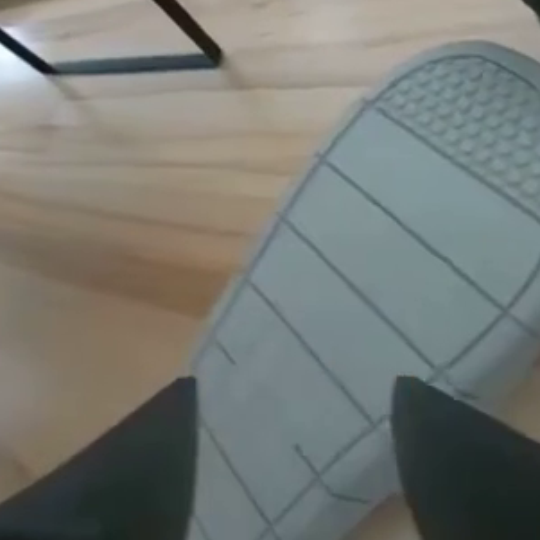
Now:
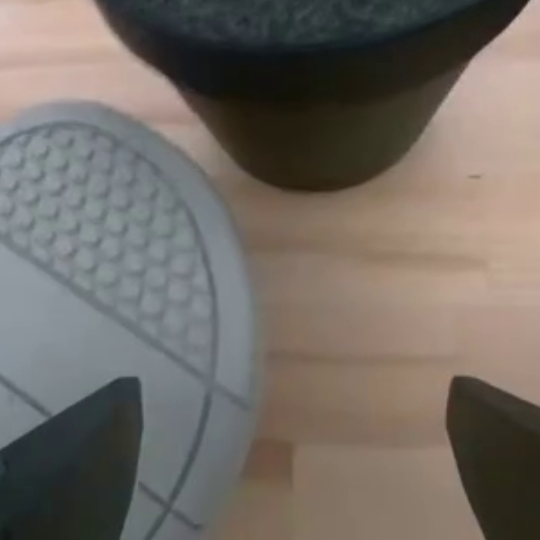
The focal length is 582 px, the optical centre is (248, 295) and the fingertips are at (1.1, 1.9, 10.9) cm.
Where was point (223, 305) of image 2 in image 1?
out of view
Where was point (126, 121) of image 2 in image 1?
[508, 52]
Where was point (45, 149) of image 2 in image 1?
[446, 73]
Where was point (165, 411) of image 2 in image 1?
[515, 245]
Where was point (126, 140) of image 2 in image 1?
[507, 65]
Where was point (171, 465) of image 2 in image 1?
[513, 284]
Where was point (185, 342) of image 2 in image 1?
[538, 202]
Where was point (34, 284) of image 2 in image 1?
[430, 161]
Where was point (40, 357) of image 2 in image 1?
[427, 208]
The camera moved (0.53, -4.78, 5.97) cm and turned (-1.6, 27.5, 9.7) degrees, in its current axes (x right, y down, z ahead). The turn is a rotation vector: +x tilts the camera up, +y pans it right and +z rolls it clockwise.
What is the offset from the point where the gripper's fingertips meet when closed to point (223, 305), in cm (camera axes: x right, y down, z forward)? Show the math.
In image 1: out of view, so can't triangulate
Depth by eye ≈ 12.4 cm
Right of the camera = (x - centre x) * depth / focal length = (223 - 248) * 12.4 / 582 = -0.5 cm
Down from the camera = (y - centre y) * depth / focal length = (305 - 295) * 12.4 / 582 = 0.2 cm
From the fingertips = (right, down, depth) - fingertips = (-0.5, 0.2, 12.4) - (1.1, 1.9, 10.9) = (-1.6, -1.7, 1.5) cm
Is that point where the fingertips would close? no
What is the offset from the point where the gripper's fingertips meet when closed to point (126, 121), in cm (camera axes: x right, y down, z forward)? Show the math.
In image 1: (508, 52)
Lens distortion: small
Corrected for the turn = (508, 52) rotated by (1.6, -27.5, -9.7) degrees = (173, 36)
Disparity in y = 36 - 121 = -85 px
Pixels from centre = 36 - 295 = -259 px
Depth = (focal length * move down - pixels from centre * move ahead) / disparity = (582 * (-4.78) - (-259) * 5.97) / (-85) = (-2781.96 - (-1546.23)) / (-85) = -1235.73 / (-85) = 14.5 cm
Right of the camera = (x - centre x) * depth / focal length = (126 - 248) * 14.5 / 582 = -3.0 cm
Down from the camera = (y - centre y) * depth / focal length = (121 - 295) * 14.5 / 582 = -4.3 cm
From the fingertips = (right, down, depth) - fingertips = (-3.0, -4.3, 14.5) - (1.1, 1.9, 10.9) = (-4.1, -6.2, 3.6) cm
Is that point where the fingertips would close? no
